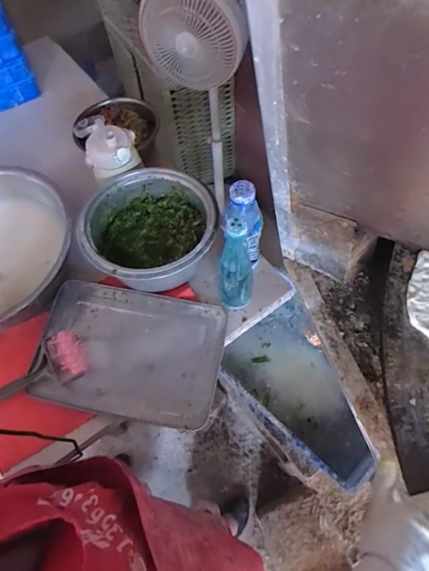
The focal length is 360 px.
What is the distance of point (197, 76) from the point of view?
36.13 inches

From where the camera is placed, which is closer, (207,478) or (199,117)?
(207,478)

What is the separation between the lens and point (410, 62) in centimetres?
26.5

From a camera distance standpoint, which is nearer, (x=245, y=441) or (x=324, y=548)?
(x=324, y=548)

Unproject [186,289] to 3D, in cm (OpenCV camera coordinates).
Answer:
(-5.6, 0.8, 71.8)

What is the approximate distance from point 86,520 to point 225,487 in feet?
3.12

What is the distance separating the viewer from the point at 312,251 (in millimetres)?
579

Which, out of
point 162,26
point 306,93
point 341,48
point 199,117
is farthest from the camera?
point 199,117

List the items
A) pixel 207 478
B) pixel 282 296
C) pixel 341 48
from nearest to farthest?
1. pixel 341 48
2. pixel 282 296
3. pixel 207 478

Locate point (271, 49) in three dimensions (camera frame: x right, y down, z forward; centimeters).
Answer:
(4.7, -19.8, 30.5)

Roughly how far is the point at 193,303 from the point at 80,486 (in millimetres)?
362

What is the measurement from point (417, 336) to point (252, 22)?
1.381 feet

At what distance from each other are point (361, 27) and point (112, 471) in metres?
0.53

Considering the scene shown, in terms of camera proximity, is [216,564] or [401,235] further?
[216,564]

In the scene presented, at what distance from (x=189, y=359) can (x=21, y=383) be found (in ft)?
1.00

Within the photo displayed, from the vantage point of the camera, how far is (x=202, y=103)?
4.451 feet

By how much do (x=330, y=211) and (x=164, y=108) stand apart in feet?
3.96

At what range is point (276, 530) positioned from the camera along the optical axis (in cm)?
101.5

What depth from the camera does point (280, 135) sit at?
386 millimetres

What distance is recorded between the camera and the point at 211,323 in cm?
69.8

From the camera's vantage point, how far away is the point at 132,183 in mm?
739

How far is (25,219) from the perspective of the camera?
80.0cm

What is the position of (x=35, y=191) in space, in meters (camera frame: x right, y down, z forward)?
(-0.398, -0.209, 0.809)
